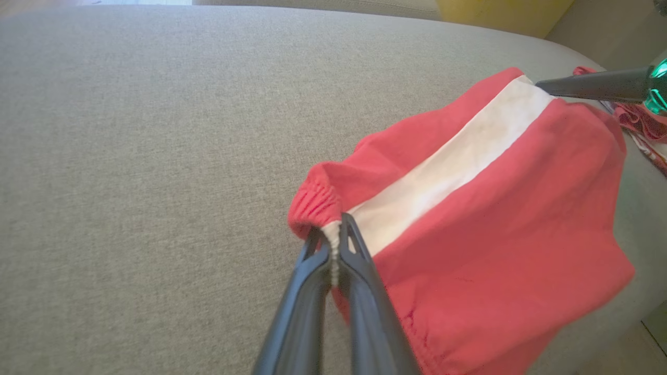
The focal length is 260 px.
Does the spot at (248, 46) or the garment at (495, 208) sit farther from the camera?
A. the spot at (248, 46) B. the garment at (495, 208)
A.
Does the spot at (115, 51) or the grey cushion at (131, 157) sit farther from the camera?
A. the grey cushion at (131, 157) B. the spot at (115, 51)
B.
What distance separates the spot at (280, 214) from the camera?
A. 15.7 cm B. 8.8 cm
A.
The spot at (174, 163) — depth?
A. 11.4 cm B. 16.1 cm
B.
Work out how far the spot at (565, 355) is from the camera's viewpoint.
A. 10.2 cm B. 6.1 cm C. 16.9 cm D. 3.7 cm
C.
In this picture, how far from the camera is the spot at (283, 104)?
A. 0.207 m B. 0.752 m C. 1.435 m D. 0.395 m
A.
